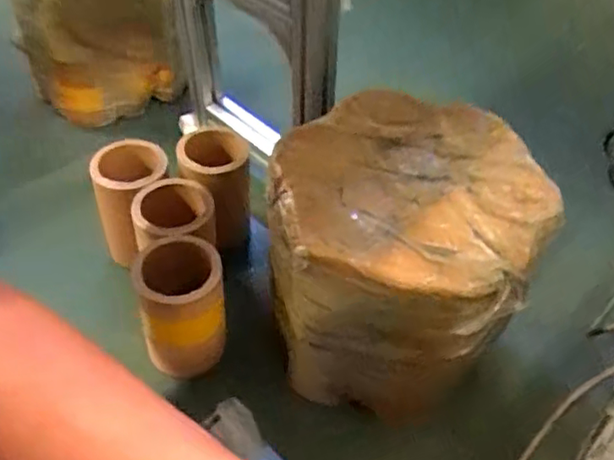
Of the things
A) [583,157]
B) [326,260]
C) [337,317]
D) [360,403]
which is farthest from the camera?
[583,157]

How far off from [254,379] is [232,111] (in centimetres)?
42.5

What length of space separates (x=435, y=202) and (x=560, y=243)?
50.3 cm

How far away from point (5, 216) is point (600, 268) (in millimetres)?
1083

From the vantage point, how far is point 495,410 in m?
0.72

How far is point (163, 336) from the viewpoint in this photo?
67.6cm

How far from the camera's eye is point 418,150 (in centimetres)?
63.2

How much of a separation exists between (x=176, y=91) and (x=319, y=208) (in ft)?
2.10

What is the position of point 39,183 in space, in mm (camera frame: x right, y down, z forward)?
(-497, -87, 1125)

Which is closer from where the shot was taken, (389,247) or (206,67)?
(389,247)

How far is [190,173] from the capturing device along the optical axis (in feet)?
2.54

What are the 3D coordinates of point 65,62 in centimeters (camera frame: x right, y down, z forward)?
(-39.9, -27.7, 100.1)

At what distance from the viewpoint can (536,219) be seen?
0.57 m

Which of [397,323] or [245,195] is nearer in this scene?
[397,323]

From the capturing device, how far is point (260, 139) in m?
1.01

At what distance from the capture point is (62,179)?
1.10 meters

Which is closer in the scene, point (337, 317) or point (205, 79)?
point (337, 317)

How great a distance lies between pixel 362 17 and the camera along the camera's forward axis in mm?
1329

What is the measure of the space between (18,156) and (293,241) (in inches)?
31.95

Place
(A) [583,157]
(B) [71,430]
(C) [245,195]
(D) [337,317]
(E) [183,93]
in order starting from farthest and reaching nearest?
(E) [183,93], (A) [583,157], (C) [245,195], (D) [337,317], (B) [71,430]

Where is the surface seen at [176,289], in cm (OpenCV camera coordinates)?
(-13.7, 6.3, 63.6)

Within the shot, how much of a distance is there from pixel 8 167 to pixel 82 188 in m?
0.17

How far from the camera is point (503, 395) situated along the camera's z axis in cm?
71.1
